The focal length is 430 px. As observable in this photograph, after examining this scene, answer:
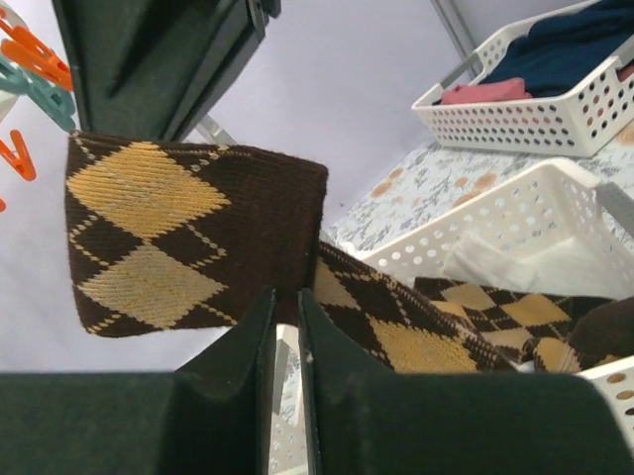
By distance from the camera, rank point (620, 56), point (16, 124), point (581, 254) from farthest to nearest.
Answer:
point (16, 124) → point (620, 56) → point (581, 254)

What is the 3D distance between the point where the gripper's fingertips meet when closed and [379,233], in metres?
0.482

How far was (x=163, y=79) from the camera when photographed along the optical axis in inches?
5.40

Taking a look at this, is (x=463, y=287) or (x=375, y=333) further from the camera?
(x=463, y=287)

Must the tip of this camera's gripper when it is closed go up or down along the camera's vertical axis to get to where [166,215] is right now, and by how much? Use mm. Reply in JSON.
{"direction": "up", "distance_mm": 27}

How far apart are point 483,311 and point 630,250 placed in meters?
0.115

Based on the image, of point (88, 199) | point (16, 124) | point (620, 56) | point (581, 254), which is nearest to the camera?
point (88, 199)

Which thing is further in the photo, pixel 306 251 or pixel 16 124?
pixel 16 124

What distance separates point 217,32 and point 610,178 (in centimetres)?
43.8

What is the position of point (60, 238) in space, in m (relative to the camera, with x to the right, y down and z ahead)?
(-0.383, 0.002, 0.614)

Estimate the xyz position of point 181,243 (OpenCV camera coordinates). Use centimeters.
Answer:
(-4.4, 0.2, 13.6)

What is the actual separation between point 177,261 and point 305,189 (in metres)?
0.050

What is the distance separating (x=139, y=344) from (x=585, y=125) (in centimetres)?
68.2

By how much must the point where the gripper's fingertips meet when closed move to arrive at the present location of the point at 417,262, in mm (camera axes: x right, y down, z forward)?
(108, 5, 274)

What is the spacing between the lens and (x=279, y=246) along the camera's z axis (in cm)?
13.7

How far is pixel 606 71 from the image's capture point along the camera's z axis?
433 millimetres

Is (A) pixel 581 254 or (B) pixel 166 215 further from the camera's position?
(A) pixel 581 254

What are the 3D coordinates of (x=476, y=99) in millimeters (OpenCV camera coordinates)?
(203, -175, 551)

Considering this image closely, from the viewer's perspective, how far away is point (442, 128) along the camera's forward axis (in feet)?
2.150

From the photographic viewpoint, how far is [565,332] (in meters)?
0.317

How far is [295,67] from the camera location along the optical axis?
701 millimetres

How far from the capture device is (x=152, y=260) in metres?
0.140

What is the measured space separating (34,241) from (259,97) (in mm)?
406

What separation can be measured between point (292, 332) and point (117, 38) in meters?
0.340

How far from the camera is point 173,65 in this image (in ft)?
0.447

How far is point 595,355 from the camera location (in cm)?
22.1

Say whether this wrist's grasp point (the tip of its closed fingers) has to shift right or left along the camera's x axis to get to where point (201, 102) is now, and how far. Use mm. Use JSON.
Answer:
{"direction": "left", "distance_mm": 31}
